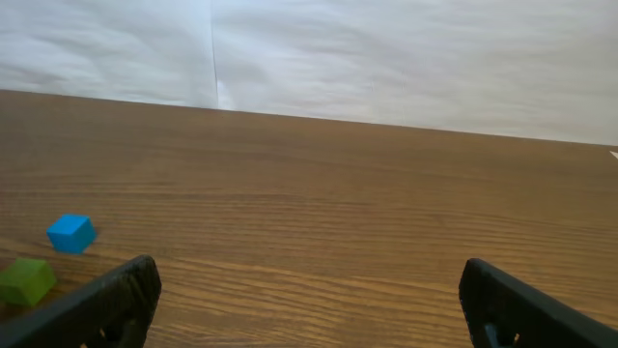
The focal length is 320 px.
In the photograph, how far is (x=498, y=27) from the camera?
512 millimetres

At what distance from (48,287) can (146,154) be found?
0.243 meters

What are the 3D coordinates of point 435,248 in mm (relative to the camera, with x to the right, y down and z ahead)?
(143, 79, 350)

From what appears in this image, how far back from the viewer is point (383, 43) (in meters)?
0.543

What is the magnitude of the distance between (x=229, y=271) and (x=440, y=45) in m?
0.494

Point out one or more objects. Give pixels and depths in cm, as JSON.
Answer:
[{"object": "green cube", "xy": [26, 280], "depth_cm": 25.4}, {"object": "white wall", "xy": [386, 58], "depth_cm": 55.7}, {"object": "blue cube", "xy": [70, 232], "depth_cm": 30.0}]

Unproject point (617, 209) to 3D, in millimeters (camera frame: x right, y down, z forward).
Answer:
(432, 44, 438)

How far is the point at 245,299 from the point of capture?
0.282 meters

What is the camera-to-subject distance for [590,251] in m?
0.362

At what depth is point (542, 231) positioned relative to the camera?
38.8 cm

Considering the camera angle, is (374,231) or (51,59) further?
(51,59)

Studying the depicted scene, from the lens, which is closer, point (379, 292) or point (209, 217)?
point (379, 292)

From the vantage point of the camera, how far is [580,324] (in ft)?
0.205

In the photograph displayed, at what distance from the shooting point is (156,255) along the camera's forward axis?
316 mm

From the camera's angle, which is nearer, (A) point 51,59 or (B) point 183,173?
(B) point 183,173

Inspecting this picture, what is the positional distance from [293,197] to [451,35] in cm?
38.7

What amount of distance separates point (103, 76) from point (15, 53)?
6.61 inches

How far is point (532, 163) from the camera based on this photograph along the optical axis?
53.4cm
